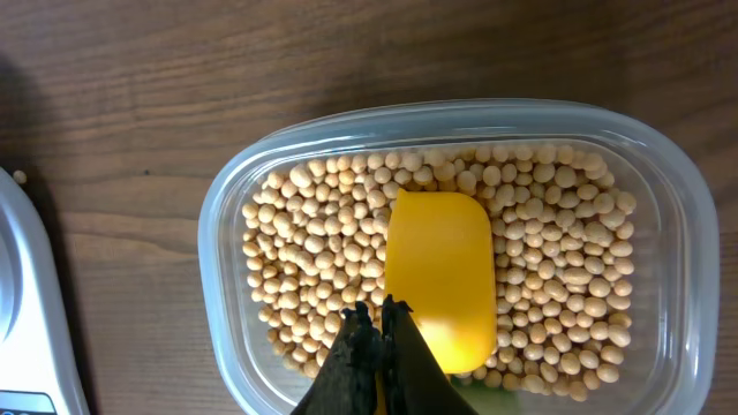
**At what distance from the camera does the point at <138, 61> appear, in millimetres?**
208

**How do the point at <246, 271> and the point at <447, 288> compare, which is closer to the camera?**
point at <447, 288>

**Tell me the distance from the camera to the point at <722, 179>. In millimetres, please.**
161

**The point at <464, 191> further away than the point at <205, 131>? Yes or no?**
no

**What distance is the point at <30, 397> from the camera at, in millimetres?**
235

